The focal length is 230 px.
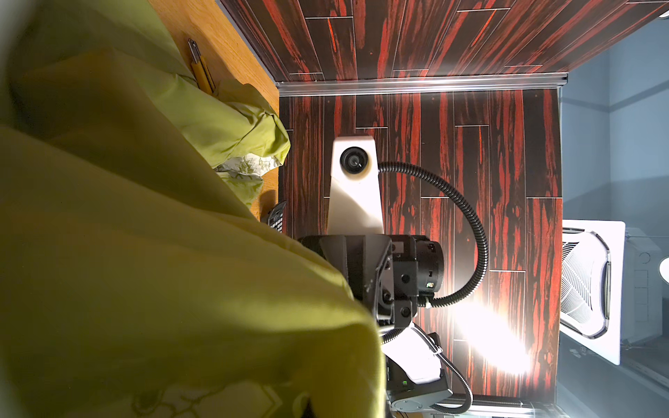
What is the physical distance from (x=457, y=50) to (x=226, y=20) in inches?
22.67

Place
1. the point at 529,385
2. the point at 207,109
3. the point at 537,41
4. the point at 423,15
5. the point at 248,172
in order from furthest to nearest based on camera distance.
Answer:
1. the point at 529,385
2. the point at 537,41
3. the point at 423,15
4. the point at 248,172
5. the point at 207,109

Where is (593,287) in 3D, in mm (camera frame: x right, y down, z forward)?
(1961, 548, 1845)

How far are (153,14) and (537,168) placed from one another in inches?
39.28

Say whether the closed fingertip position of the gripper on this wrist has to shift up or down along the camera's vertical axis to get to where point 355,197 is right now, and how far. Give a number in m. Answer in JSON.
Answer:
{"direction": "up", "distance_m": 0.063}

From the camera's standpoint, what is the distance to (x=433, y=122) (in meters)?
0.803

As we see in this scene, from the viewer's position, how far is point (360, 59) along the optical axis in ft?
2.236

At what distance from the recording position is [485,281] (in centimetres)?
78.3

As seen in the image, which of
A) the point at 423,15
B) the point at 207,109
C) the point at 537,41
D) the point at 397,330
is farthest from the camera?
the point at 537,41

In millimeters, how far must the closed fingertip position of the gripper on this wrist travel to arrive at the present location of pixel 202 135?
318

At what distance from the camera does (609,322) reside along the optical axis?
5.662 ft

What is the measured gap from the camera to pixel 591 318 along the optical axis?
184.9 cm

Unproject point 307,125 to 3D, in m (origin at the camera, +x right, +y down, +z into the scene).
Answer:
(-0.135, -0.293, 0.836)

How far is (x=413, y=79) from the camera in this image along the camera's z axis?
784 mm

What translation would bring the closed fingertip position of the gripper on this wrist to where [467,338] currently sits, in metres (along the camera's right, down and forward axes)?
(0.413, 0.344, 0.696)

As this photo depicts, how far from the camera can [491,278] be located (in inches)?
30.74

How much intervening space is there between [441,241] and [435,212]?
0.096 meters

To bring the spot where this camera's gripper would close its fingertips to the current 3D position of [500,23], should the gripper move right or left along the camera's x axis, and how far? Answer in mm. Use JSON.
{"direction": "right", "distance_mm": 359}

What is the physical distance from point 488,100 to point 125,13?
0.914m

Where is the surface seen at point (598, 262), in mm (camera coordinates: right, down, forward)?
(1971, 356, 1821)

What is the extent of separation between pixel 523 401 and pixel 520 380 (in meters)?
0.066

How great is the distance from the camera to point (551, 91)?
78.1 centimetres

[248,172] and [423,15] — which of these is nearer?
[248,172]

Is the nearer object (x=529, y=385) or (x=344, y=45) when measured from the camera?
(x=344, y=45)

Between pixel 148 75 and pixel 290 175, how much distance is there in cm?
60.4

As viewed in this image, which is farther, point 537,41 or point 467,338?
point 467,338

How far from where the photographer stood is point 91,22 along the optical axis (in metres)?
0.221
